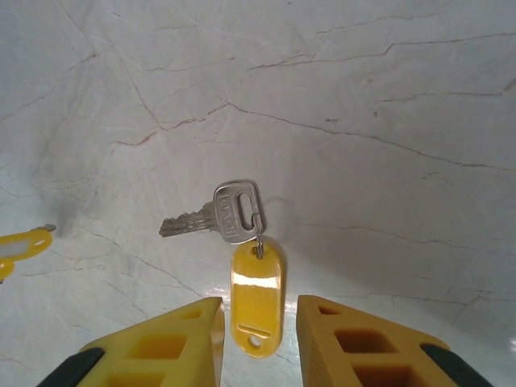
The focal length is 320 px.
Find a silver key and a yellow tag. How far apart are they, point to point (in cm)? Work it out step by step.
Silver key: at (221, 215), depth ≈ 13.3 cm
Yellow tag: at (256, 278), depth ≈ 12.5 cm
Offset across the image ≈ 2.9 cm
Depth offset = 13.3 - 12.5 = 0.8 cm
Straight-line distance = √(offset across the image² + depth offset²) = √(2.9² + 0.8²) = 3.0 cm
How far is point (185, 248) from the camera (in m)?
0.143
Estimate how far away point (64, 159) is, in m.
0.175
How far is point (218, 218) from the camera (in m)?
0.134
